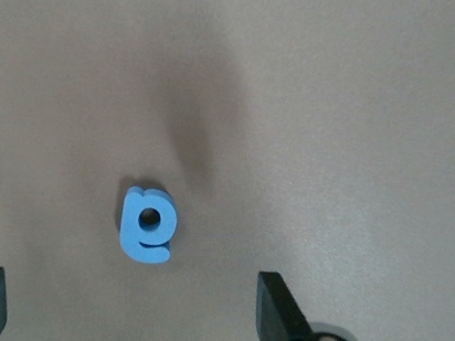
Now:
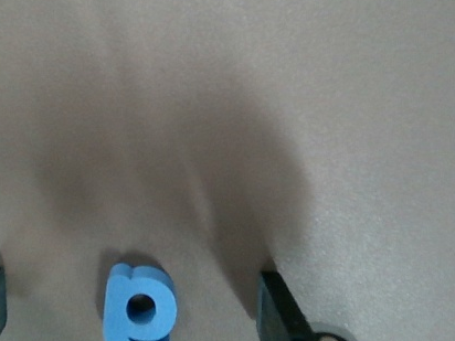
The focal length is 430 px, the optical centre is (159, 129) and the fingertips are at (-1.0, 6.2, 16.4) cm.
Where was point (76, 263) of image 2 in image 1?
[99, 187]
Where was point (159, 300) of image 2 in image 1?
[164, 213]
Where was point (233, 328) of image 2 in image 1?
[219, 239]
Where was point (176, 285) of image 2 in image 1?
[177, 204]
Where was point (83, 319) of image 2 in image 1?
[104, 229]
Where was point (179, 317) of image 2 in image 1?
[178, 228]
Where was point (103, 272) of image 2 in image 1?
[121, 193]
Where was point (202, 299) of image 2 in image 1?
[196, 216]
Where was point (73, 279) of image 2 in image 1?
[96, 199]
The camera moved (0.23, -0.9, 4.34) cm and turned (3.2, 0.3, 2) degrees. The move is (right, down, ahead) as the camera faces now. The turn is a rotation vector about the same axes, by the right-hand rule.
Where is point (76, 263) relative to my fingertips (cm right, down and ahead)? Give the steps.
In image 1: (99, 187)
Lens distortion: small
Without the rotation = (99, 187) rotated by (-3.2, -0.3, -2) degrees = (99, 214)
Parallax in y = 214 - 263 = -49 px
Pixels from centre = 214 - 129 = 85 px
Depth = (focal length * move down - pixels from centre * move ahead) / parallax = (430 * (-0.9) - 85 * 4.34) / (-49) = (-387 - 368.9) / (-49) = -755.9 / (-49) = 15.4 cm
Right of the camera = (x - centre x) * depth / focal length = (76 - 159) * 15.4 / 430 = -3.0 cm
Down from the camera = (y - centre y) * depth / focal length = (263 - 129) * 15.4 / 430 = 4.8 cm
From the fingertips = (right, down, depth) - fingertips = (-3.0, 4.8, 15.4) - (-1.0, 6.2, 16.4) = (-2.0, -1.4, -1.0) cm
Would closing now pinch that exact spot? maybe
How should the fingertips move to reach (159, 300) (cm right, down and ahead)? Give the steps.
In image 1: (164, 213)
Lens distortion: small
Without the rotation = (164, 213) rotated by (-3.2, -0.3, -2) degrees = (165, 238)
Parallax in y = 238 - 300 = -62 px
Pixels from centre = 238 - 129 = 109 px
Depth = (focal length * move down - pixels from centre * move ahead) / parallax = (430 * (-0.9) - 109 * 4.34) / (-62) = (-387 - 473.06) / (-62) = -860.06 / (-62) = 13.9 cm
Right of the camera = (x - centre x) * depth / focal length = (159 - 159) * 13.9 / 430 = 0.0 cm
Down from the camera = (y - centre y) * depth / focal length = (300 - 129) * 13.9 / 430 = 5.5 cm
From the fingertips = (right, down, depth) - fingertips = (0.0, 5.5, 13.9) - (-1.0, 6.2, 16.4) = (1.0, -0.7, -2.5) cm
Would closing now pinch that exact spot? yes
